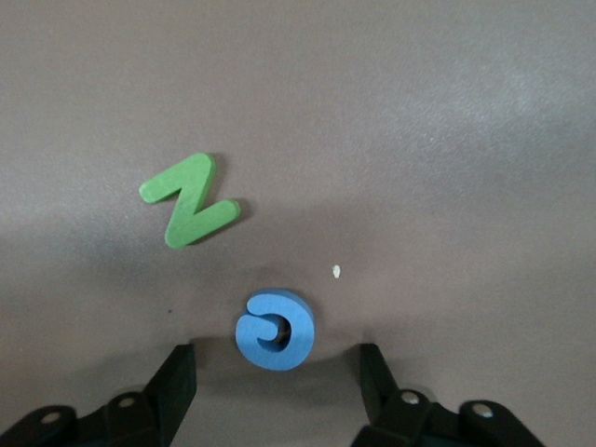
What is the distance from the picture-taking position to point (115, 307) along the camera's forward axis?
0.509 ft

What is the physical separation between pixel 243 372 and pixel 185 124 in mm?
106

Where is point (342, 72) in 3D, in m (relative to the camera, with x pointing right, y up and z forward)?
(0.016, 0.059, 0.138)

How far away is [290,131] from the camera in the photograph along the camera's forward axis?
0.142 meters

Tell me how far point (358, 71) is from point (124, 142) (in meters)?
0.098

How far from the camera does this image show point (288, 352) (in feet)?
0.467

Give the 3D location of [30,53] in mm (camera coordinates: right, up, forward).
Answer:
(-111, 71, 147)

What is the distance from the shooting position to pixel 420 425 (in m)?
0.097

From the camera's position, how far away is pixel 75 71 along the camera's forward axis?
0.480ft

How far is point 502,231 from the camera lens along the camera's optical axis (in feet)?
0.455

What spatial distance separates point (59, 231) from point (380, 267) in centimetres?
13.7

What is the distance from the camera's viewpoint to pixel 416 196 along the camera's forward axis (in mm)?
140

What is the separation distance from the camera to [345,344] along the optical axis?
0.148 m

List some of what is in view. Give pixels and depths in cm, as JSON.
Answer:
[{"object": "blue round letter", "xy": [276, 328], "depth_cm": 14.2}]

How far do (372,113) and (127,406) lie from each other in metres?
0.130
